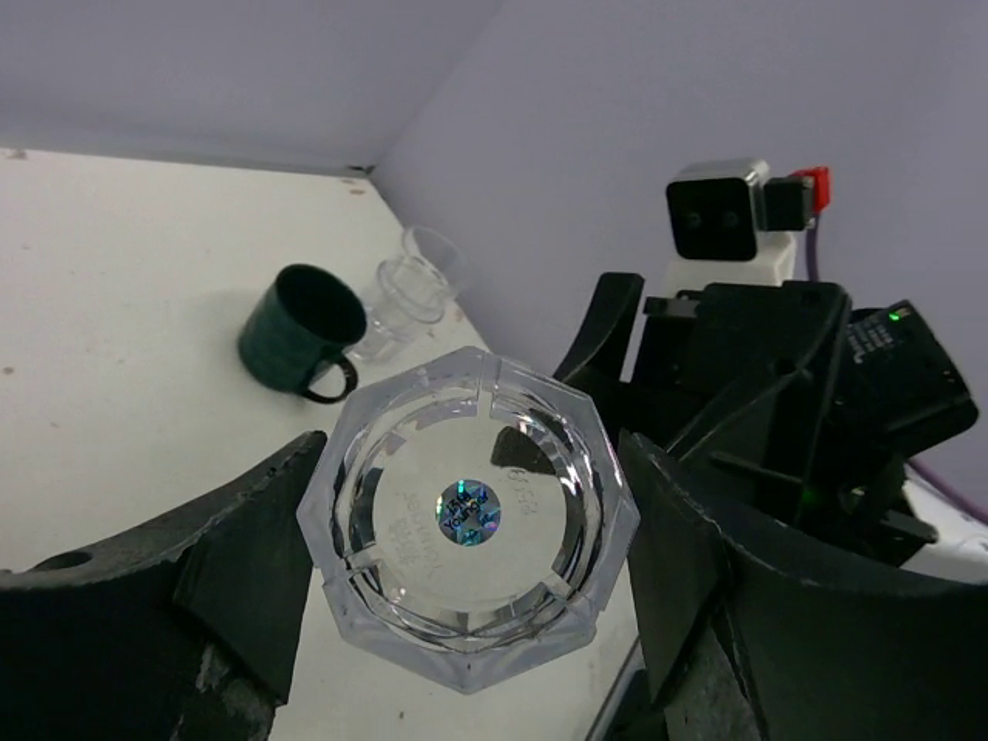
1. Compared to 35 mm, is the teal mug wider? Write 1 for yes and 0 for no.
1
2. Checking: how far is the teal mug from my camera right now, in mm? Roughly is fine.
495 mm
